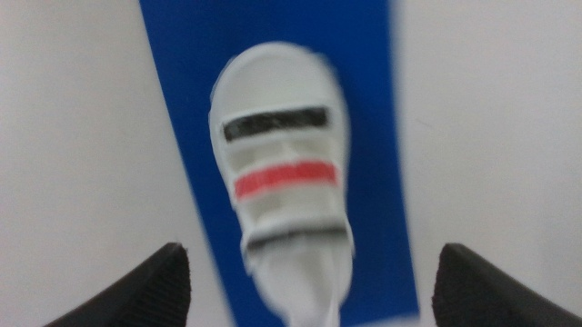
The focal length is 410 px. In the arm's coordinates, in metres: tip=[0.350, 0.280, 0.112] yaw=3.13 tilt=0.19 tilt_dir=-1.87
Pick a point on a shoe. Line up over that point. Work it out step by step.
Shoe: at (284, 194)
Where the gripper would land: (300, 215)
Error right in the picture ≈ -0.007 m
Error up in the picture ≈ 0.009 m
Picture right, in the arm's axes = (cos(yaw), sin(yaw)) = (cos(3.13), sin(3.13)) = (-1.000, 0.012)
Picture up, in the arm's axes = (-sin(yaw), cos(yaw)) = (-0.012, -1.000)
Move = error right × picture right + error up × picture up = -0.007 × (-1.000, 0.012) + 0.009 × (-0.012, -1.000) = (0.007, -0.009) m
New position = tip + move = (0.350, 0.280) + (0.007, -0.009) = (0.357, 0.271) m
Length of the move = √(0.007² + (-0.009)²) = 0.011 m
Lined up to begin with (within 0.02 m)? 0.011 < 0.02, so yes
